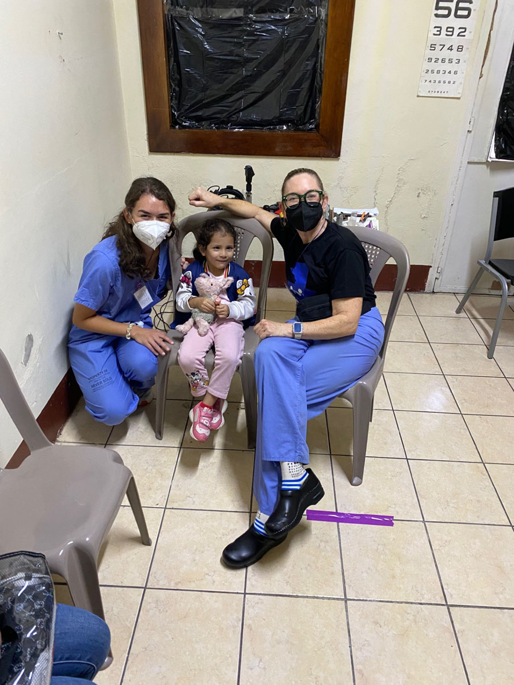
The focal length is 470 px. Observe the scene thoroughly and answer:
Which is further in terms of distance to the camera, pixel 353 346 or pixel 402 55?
pixel 402 55

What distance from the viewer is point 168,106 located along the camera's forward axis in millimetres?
2865

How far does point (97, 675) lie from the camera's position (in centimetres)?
129

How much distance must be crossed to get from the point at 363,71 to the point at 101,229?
5.89ft

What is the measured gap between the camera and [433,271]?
3.34 meters

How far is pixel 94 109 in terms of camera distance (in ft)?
7.97

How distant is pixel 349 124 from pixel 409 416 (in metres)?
1.84

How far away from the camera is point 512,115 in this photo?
282 cm

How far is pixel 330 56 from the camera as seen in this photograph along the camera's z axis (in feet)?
8.86

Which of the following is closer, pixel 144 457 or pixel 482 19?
pixel 144 457

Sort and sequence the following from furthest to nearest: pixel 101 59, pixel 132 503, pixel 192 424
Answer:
pixel 101 59 > pixel 192 424 > pixel 132 503

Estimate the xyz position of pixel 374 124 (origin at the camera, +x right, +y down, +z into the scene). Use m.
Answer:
(0.73, -1.36, 2.90)

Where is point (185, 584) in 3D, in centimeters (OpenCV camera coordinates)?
(-23, 78, 151)

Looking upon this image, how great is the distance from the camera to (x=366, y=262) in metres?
1.82

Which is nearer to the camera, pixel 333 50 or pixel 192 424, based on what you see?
pixel 192 424

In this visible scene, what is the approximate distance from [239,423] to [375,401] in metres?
0.70

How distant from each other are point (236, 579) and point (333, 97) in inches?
104

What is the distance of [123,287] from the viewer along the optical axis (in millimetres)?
1923

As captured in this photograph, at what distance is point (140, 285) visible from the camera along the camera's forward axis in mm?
2008

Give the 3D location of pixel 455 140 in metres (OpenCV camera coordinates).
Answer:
(1.25, -1.27, 2.93)

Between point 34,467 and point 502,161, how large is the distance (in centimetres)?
310

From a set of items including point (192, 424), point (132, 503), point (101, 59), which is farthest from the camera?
point (101, 59)

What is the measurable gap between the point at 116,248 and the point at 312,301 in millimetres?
806
